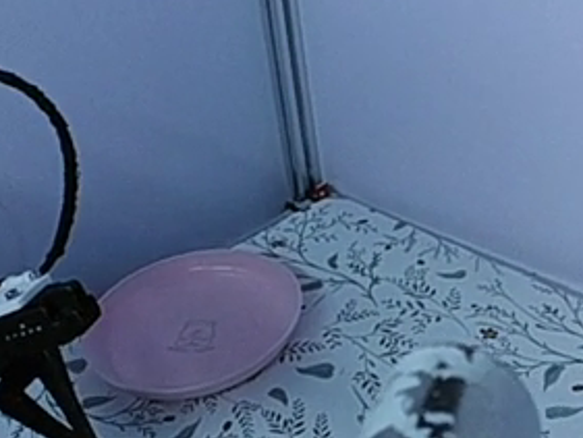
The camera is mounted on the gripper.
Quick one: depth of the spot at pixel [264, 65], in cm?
79.5 centimetres
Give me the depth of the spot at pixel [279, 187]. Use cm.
85.8 centimetres
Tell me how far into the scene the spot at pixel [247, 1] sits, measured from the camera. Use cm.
75.4 centimetres
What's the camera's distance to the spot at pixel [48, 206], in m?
0.680 metres
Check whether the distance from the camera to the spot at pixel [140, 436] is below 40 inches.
Yep
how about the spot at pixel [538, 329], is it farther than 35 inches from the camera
Nope
